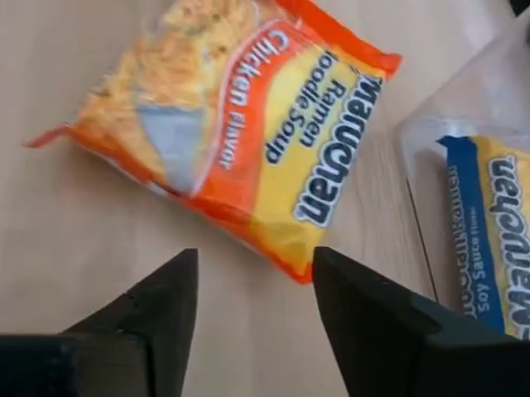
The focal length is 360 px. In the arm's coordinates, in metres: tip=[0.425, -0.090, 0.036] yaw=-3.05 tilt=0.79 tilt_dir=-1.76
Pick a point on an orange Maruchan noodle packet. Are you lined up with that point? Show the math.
Orange Maruchan noodle packet: at (226, 114)
Where the gripper would land if lowered straight down: (218, 282)
Offset right in the picture ≈ -0.007 m (as if seen from straight overhead; perspective puts the point's pixel right of the landing spot)
Offset up in the picture ≈ 0.058 m
Picture right, in the arm's axes = (cos(yaw), sin(yaw)) = (cos(-3.05), sin(-3.05)) = (-0.996, -0.091)
Picture up, in the arm's axes = (-sin(yaw), cos(yaw)) = (0.091, -0.996)
Move = offset right × picture right + offset up × picture up = -0.007 × (-0.996, -0.091) + 0.058 × (0.091, -0.996) = (0.012, -0.057) m
Goal = tip + move = (0.425, -0.090) + (0.012, -0.057) = (0.437, -0.147) m
Distance to move = √(0.012² + (-0.057)²) = 0.058 m
Lined up (within 0.02 m)? 0.058 ≥ 0.02, so no
